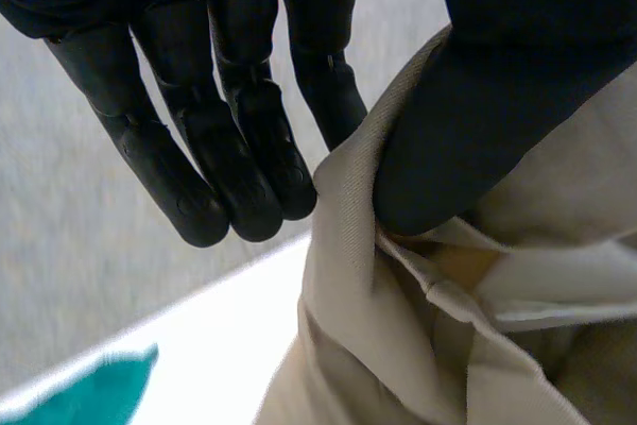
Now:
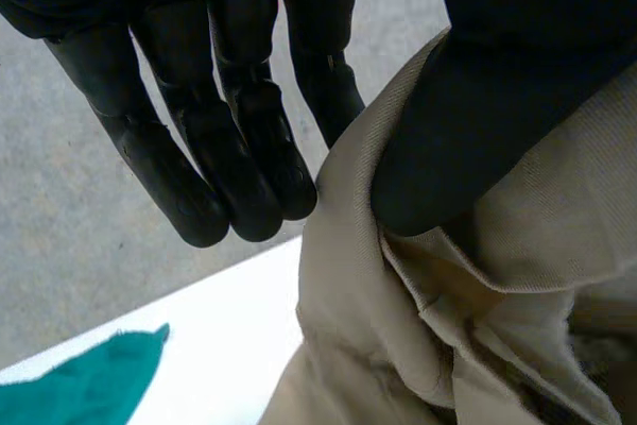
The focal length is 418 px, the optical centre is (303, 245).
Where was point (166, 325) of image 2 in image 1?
[154, 346]
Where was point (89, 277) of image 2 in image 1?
[75, 302]
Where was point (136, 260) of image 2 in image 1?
[123, 281]
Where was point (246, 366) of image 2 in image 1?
[237, 383]
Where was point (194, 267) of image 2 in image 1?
[184, 284]
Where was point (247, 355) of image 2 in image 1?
[238, 372]
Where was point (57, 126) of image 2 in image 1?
[31, 149]
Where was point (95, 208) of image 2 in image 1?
[76, 230]
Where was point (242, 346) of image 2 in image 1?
[232, 363]
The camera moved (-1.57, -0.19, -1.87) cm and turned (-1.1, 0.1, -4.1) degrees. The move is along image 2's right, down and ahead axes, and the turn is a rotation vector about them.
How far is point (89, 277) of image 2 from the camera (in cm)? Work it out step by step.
In image 1: (75, 302)
Lens distortion: small
Without the rotation = (75, 302) rotated by (1.1, -0.1, 4.1) degrees = (71, 277)
Parallax in x = 71 - 89 = -18 px
Pixels from centre = 71 - 303 = -232 px
Depth = (focal length * move right - pixels from centre * move ahead) / parallax = (418 * (-1.57) - (-232) * (-1.87)) / (-18) = (-656.26 - 433.84) / (-18) = -1090.1 / (-18) = 60.6 cm
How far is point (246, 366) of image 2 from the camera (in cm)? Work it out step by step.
In image 1: (237, 383)
Lens distortion: small
Without the rotation = (237, 383) rotated by (1.1, -0.1, 4.1) degrees = (227, 369)
Parallax in x = 227 - 246 = -19 px
Pixels from centre = 227 - 303 = -76 px
Depth = (focal length * move right - pixels from centre * move ahead) / parallax = (418 * (-1.57) - (-76) * (-1.87)) / (-19) = (-656.26 - 142.12) / (-19) = -798.38 / (-19) = 42.0 cm
